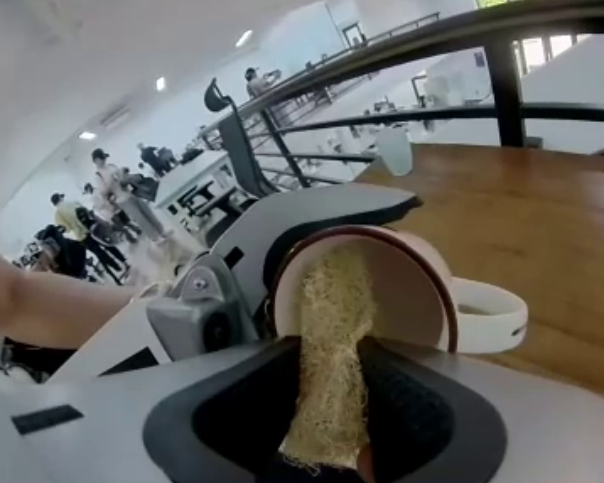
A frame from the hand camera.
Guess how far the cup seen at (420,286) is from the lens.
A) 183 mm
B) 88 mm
B

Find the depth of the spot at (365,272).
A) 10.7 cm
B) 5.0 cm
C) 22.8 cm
A

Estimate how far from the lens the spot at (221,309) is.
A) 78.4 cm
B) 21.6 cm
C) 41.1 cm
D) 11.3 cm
D

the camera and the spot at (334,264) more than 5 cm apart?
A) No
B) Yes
B

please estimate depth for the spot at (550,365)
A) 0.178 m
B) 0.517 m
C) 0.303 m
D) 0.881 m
A

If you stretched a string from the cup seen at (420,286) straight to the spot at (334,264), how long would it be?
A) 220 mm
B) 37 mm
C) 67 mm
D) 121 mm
B

